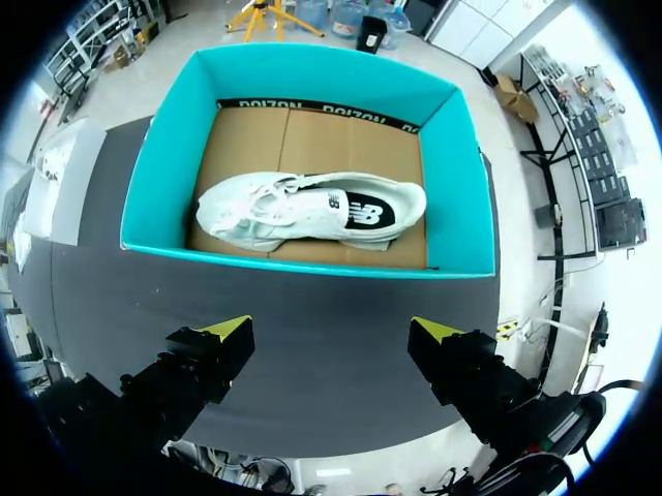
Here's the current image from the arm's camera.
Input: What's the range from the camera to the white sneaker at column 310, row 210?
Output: 23.6 cm
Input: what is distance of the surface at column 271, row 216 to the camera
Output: 23.2 cm
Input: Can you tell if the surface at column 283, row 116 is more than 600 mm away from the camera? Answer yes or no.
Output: no
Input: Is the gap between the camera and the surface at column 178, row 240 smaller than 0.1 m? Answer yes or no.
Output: no
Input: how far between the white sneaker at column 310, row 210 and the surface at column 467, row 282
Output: 33.6 cm
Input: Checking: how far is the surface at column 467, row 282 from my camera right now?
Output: 36.8 cm
